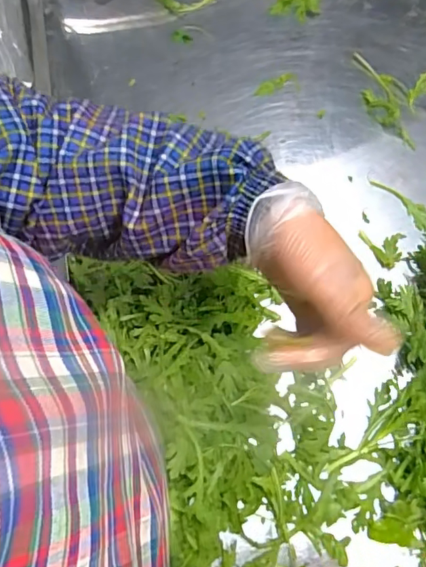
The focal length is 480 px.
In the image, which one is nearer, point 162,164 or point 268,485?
point 162,164

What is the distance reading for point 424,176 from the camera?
1.808 ft

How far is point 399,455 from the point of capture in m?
0.427

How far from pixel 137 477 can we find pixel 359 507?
252 millimetres

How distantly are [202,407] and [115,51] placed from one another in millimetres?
506

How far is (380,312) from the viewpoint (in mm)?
482

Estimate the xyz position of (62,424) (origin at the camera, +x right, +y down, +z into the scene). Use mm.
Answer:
(-58, 54, 191)

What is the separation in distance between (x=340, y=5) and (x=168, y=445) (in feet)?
2.115

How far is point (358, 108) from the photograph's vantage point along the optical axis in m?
0.593

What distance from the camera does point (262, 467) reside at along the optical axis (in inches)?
16.50

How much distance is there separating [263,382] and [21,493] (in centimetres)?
31.0

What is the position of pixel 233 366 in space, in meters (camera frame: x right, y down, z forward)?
(0.020, 0.076, 0.447)

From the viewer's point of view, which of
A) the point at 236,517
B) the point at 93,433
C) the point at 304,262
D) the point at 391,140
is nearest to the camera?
the point at 93,433

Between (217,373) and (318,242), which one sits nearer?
(318,242)

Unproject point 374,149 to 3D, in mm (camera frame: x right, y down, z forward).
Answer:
(197, -164, 564)

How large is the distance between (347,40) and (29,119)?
20.06 inches

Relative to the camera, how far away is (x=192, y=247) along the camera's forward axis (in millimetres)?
319

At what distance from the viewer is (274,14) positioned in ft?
2.173

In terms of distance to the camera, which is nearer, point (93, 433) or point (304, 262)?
point (93, 433)

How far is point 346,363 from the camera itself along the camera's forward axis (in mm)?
463

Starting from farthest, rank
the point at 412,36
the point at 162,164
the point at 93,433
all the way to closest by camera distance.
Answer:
1. the point at 412,36
2. the point at 162,164
3. the point at 93,433

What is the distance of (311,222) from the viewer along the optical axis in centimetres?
29.5

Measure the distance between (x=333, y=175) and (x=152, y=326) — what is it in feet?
0.926
